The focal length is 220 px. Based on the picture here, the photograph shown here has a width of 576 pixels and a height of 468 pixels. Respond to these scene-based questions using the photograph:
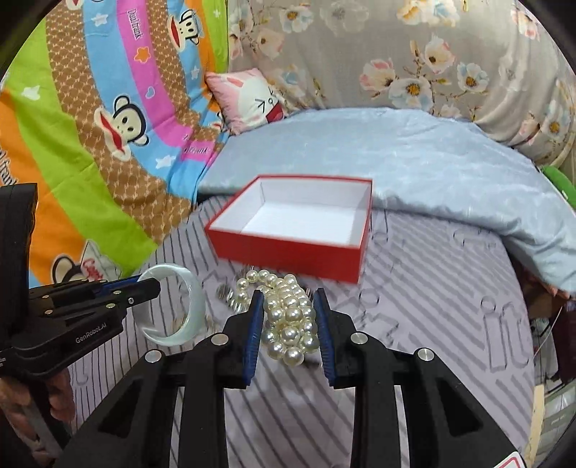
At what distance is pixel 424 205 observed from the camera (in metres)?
0.34

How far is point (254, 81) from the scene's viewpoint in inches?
34.26

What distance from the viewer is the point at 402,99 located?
2.650 ft

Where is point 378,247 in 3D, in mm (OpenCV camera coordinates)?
(137, 8, 321)

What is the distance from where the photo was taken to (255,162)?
57.5 centimetres

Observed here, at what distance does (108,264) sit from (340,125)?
88.9 cm

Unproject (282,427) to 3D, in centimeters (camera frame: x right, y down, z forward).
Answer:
(-0.7, 17.9, 16.0)

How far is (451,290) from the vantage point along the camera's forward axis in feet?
0.77

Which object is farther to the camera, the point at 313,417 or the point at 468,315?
the point at 468,315

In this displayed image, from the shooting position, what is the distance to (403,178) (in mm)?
407

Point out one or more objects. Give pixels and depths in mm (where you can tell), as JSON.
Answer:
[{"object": "red box", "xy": [293, 248], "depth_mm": 275}, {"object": "pearl bracelet", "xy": [288, 317]}, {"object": "grey striped bedsheet", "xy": [432, 324], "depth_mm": 209}]

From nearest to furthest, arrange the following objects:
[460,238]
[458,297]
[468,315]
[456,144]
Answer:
1. [468,315]
2. [458,297]
3. [460,238]
4. [456,144]

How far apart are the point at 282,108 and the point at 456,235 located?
1.07 meters

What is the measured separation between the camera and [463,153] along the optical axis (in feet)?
1.69

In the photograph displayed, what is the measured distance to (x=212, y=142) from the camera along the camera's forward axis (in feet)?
2.21

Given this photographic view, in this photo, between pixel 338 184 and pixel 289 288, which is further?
pixel 338 184

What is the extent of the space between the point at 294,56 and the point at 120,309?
1.20 meters

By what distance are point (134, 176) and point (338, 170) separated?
0.50m
